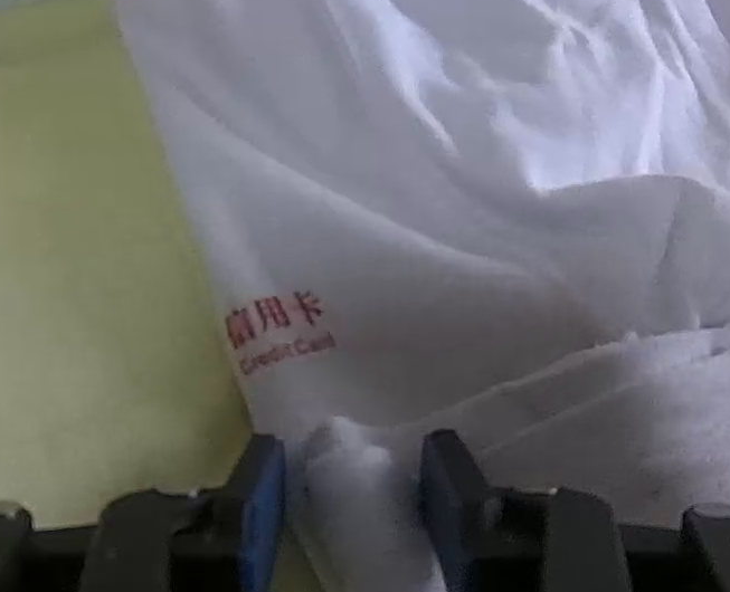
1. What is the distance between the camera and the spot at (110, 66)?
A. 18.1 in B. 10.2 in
B.
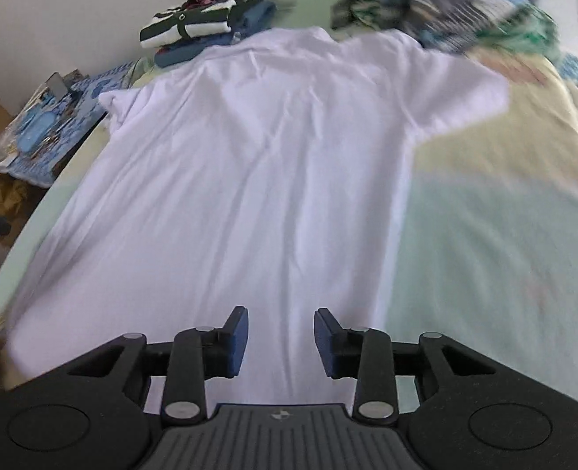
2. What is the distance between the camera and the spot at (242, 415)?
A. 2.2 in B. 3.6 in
A.
